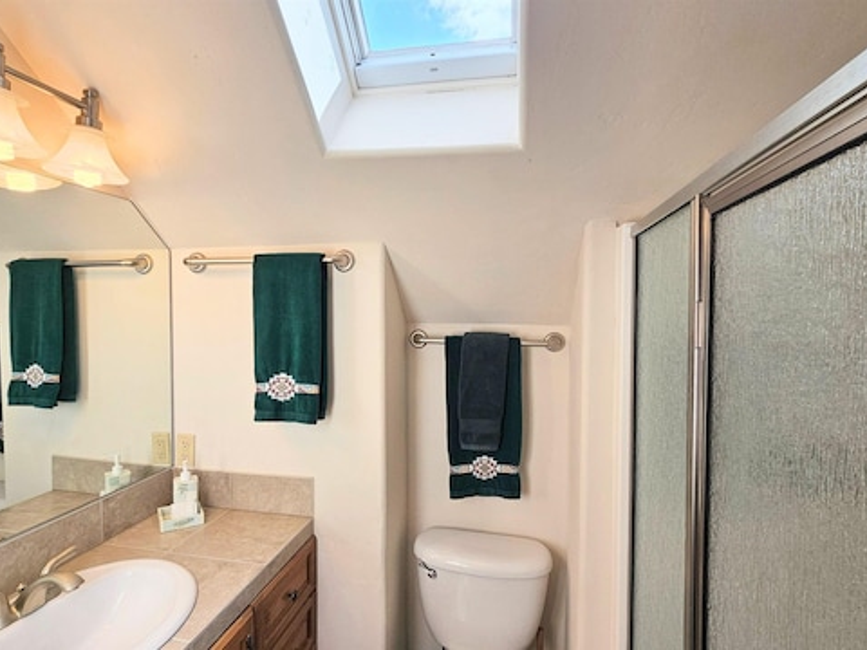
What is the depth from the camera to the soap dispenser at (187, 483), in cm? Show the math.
Edges: (184, 461), (184, 504)
True size across the line of sight ≈ 14.8 cm
Size in the image = 504 - 461 = 43 px
Focal length ≈ 440 px
Depth = focal length * true size / size in the image = 440 * 14.8 / 43 = 151.4 cm
